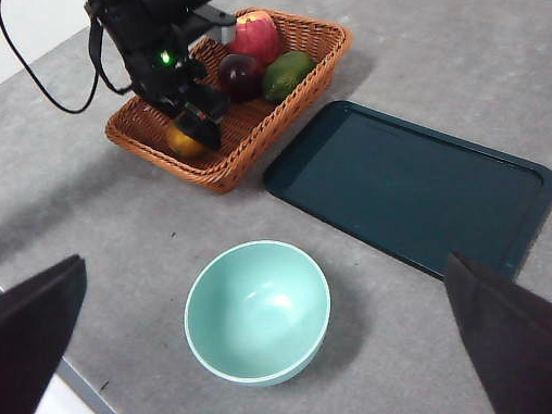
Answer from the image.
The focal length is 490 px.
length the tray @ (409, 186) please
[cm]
Around 27.0 centimetres.

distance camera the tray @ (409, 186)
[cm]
Around 50.7 centimetres.

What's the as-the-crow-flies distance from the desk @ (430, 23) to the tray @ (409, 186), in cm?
Around 30.2 centimetres.

